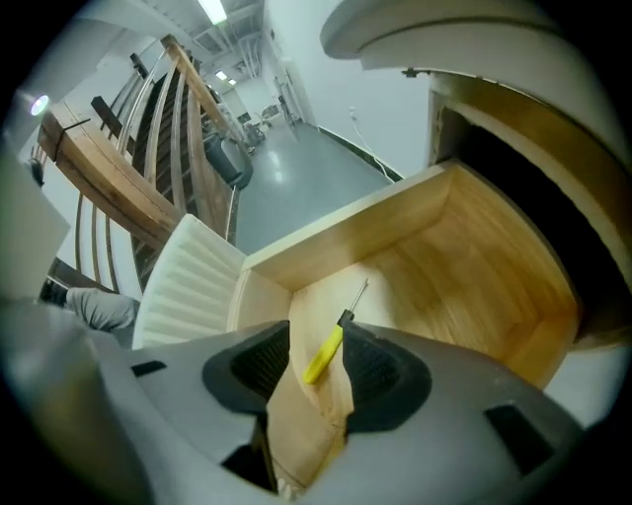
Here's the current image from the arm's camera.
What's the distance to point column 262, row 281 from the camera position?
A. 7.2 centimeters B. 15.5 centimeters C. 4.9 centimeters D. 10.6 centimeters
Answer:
B
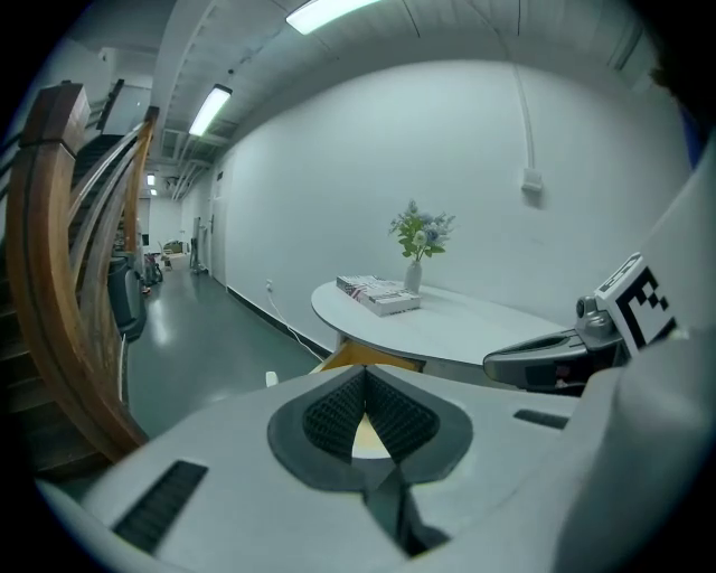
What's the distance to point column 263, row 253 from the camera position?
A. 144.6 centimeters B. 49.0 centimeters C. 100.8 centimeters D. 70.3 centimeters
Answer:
A
